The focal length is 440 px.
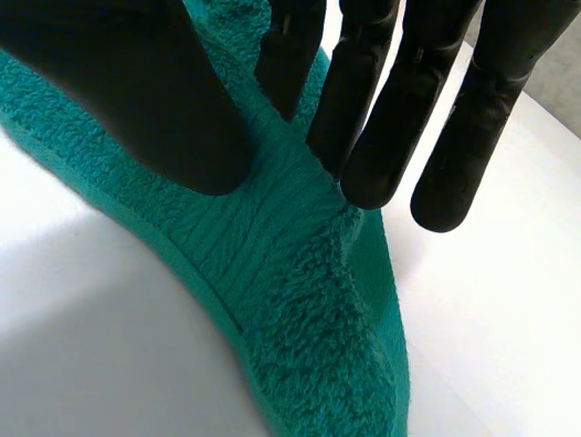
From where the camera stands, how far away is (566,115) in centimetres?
56.7

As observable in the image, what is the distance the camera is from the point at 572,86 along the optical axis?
0.553 meters

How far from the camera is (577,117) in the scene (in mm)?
560

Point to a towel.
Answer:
(299, 323)

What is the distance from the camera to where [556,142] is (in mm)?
510
